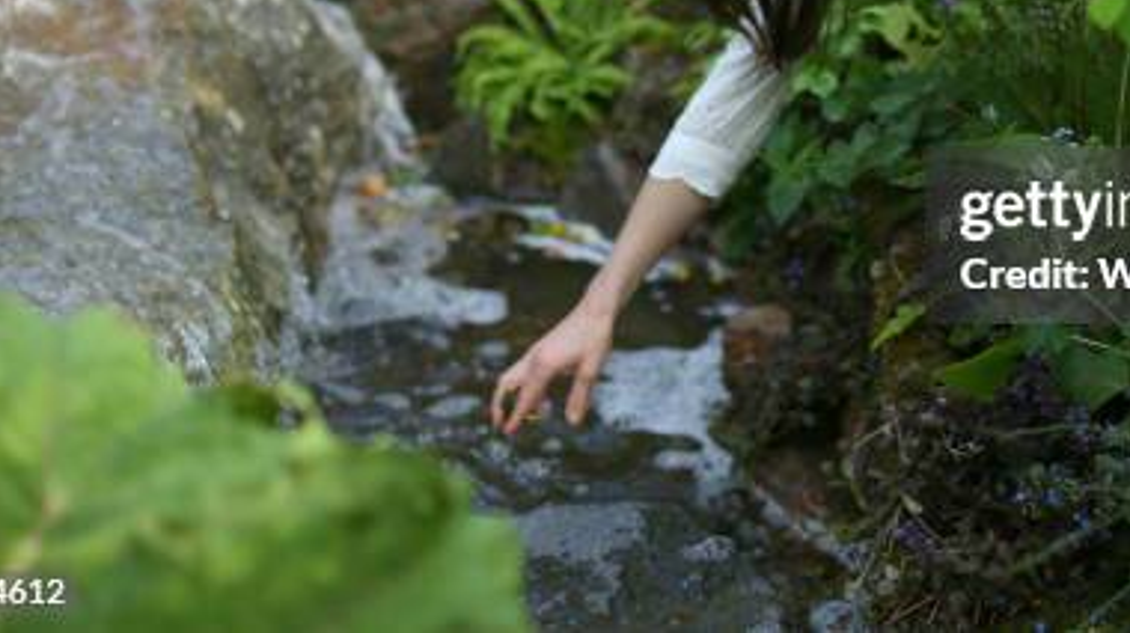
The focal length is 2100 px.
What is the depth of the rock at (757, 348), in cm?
437.1
